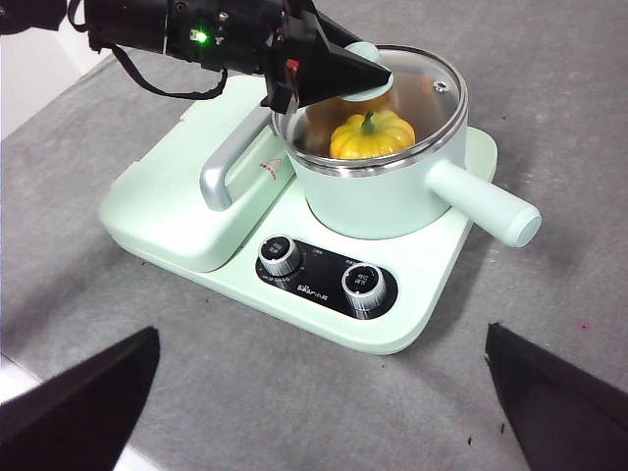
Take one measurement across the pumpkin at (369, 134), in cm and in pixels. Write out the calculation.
True size ≈ 7.8 cm
Endpoints: (328, 141), (413, 127)
Size in pixels = sqrt((413 - 328)^2 + (141 - 127)^2) = 86 px
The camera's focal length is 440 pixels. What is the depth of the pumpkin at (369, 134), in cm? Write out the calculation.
Distance = focal length * true size / size in pixels = 440 * 7.8 / 86 = 39.9 cm
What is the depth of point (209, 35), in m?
0.300
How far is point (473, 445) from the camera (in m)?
0.320
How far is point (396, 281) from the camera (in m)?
0.357
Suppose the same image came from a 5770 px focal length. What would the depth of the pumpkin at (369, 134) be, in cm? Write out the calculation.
Distance = focal length * true size / size in pixels = 5770 * 7.8 / 86 = 523.3 cm
